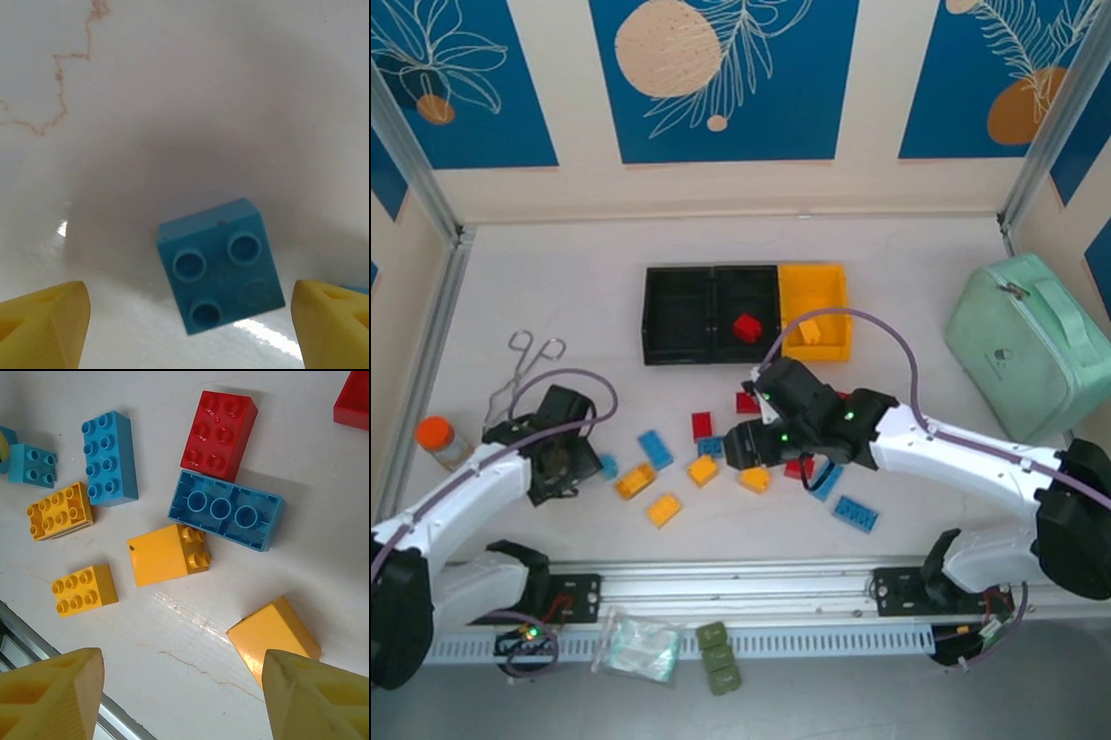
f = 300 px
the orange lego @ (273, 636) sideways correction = 5 centimeters to the right
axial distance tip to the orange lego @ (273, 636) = 5 centimeters
